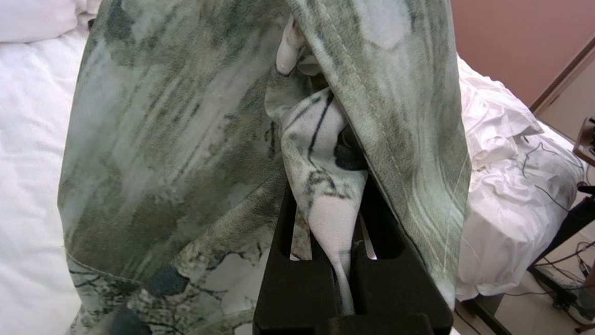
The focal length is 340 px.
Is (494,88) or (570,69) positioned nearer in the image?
(494,88)

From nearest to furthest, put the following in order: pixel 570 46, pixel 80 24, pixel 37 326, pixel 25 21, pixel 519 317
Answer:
pixel 37 326 < pixel 25 21 < pixel 80 24 < pixel 519 317 < pixel 570 46

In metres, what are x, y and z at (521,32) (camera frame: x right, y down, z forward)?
(1.327, -0.801, 1.961)

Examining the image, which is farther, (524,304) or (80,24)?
(524,304)

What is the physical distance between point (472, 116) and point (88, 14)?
1.148 meters

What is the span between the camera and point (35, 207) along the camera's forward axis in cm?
45.7

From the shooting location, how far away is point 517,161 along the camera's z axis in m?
1.124

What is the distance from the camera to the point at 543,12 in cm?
186.8

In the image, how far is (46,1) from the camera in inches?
28.29

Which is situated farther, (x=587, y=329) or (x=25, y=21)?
(x=587, y=329)

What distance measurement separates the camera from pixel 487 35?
204.6 centimetres

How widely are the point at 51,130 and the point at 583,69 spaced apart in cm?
263.6

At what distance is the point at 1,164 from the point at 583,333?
206.7cm

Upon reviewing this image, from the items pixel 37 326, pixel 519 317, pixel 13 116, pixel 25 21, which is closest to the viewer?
pixel 37 326

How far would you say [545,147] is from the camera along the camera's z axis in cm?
128.1

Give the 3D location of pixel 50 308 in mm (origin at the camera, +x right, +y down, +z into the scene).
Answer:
(-283, 161, 369)

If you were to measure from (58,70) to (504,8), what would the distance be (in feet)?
7.345

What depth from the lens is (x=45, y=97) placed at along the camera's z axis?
2.070ft

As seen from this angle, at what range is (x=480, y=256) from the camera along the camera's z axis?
95.4cm

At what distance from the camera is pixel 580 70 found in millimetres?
2000

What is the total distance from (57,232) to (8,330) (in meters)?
0.131

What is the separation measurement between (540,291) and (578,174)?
673 mm

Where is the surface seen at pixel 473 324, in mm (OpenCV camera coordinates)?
(723, 646, 1338)
